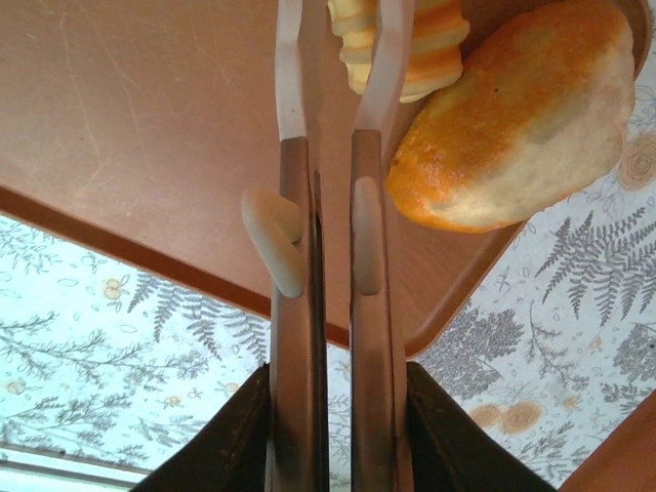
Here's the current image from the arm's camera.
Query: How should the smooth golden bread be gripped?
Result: Gently, from both sides, without squashing it.
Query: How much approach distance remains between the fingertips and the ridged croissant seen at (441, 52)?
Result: ~139 millimeters
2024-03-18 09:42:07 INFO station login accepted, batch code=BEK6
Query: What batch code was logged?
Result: The logged batch code is BEK6.
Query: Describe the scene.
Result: A gripper with two long jaws reaches over a brown tray holding a smooth golden bread-like item and a ridged yellow-orange one. The tray sits on a pale cloth printed with ferns, flowers and other plants. Part of another brown surface shows in the lower right corner.
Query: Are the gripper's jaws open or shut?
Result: The jaws are open, with a gap between them.
